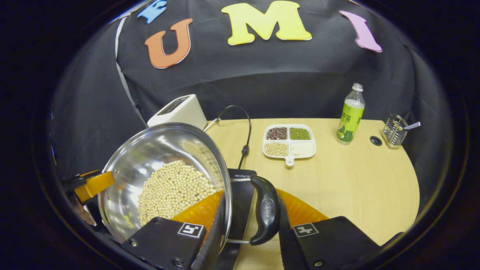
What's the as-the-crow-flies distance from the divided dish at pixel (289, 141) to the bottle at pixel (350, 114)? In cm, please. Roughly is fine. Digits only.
21
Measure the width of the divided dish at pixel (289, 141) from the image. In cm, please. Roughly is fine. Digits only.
17
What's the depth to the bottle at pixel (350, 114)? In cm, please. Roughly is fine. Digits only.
29
